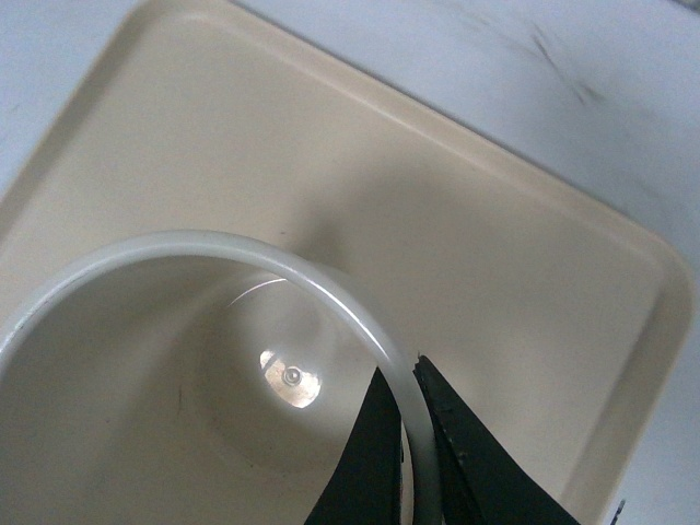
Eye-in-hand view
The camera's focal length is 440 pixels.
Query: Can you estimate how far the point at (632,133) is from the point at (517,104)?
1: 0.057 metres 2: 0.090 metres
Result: 1
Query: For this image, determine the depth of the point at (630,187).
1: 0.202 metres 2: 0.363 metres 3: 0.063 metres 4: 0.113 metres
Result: 1
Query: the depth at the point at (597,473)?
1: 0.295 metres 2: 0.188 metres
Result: 2
